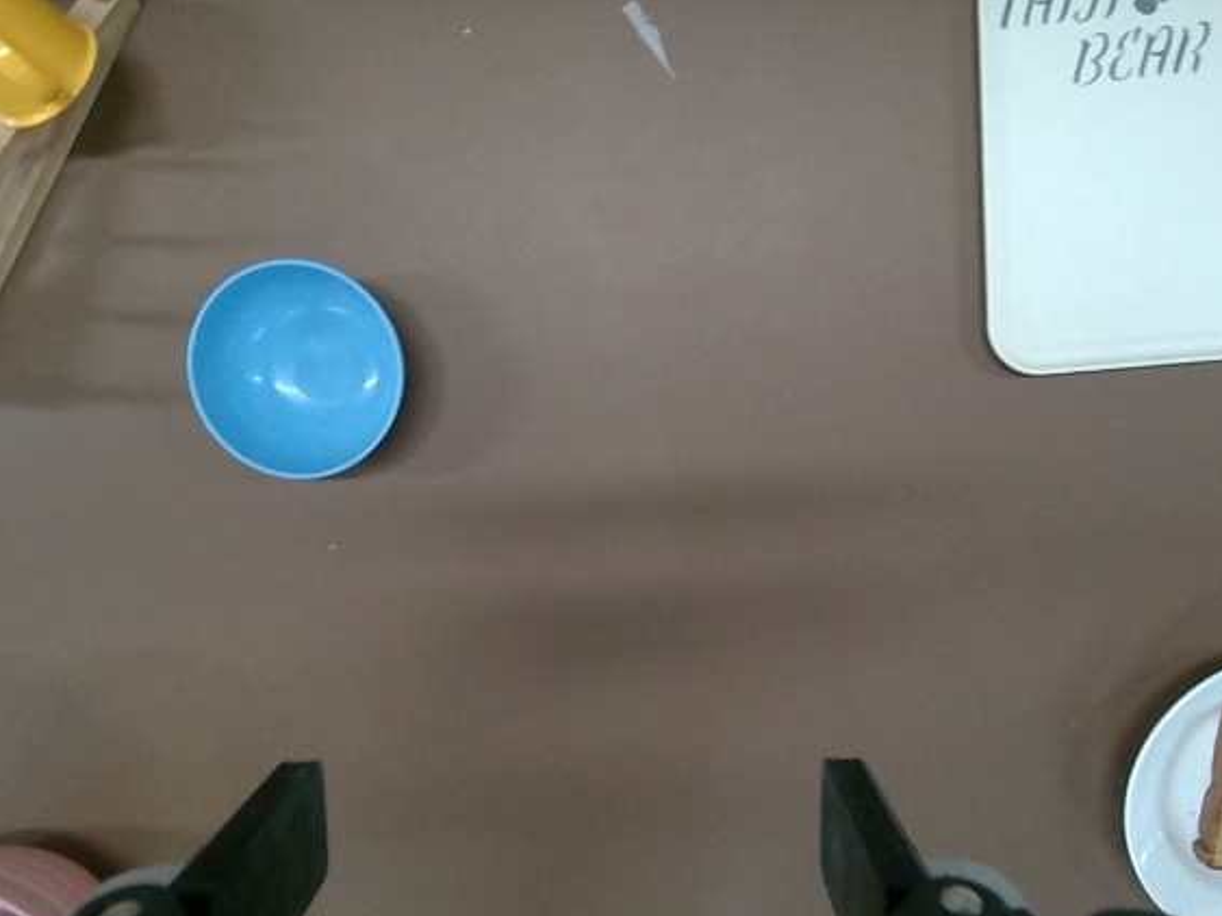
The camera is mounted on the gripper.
1. Considering the gripper fingers open to 29 cm, is the blue bowl near (298, 367) narrow enough to fit between them? Answer in JSON.
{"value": true}
2. Determine whether the blue bowl near (298, 367) must move left or right to become horizontally centred in the image. Answer in JSON.
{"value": "right"}
